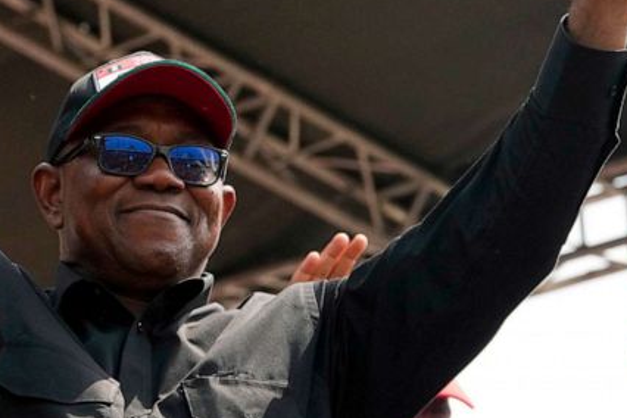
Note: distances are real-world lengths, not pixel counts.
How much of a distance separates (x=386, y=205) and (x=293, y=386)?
332 inches

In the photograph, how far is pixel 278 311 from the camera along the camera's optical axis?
2.44 m

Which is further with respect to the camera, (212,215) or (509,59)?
(509,59)

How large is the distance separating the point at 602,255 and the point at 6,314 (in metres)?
8.37

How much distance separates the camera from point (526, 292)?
2374 millimetres

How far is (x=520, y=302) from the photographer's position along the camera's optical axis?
7.88ft

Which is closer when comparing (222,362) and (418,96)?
(222,362)

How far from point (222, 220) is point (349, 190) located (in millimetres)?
8155

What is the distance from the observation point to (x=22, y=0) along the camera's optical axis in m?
9.62

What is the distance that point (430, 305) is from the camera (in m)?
2.39

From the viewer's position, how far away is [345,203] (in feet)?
35.5

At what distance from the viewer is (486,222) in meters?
2.35

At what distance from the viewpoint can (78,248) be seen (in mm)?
2450

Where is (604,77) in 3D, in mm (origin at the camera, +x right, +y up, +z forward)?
(302, 137, 2329)

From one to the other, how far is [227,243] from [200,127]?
9029mm

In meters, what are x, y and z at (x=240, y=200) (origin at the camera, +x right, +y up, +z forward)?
(-0.36, 0.04, 11.07)

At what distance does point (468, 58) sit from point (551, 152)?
7812mm

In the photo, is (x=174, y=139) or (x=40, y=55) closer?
(x=174, y=139)

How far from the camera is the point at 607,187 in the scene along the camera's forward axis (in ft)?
34.2

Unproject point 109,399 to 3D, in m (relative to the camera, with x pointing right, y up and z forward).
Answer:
(-0.21, -0.19, 2.23)

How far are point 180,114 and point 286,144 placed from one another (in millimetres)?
8092
